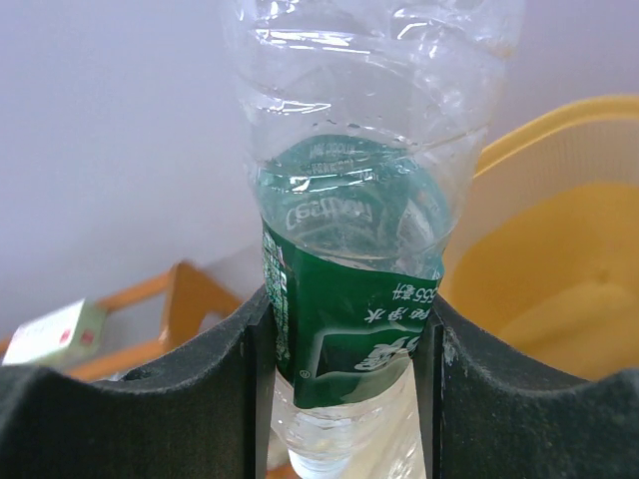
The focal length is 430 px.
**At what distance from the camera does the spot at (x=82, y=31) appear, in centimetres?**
The depth is 38.0 centimetres.

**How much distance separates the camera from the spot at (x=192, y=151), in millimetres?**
It's about 459 millimetres away.

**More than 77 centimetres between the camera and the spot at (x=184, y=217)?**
No

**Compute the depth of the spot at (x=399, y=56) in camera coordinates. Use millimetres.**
I'd estimate 120 millimetres.

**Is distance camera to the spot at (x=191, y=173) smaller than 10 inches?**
No

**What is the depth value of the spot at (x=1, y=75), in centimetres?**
Around 40.4 centimetres.

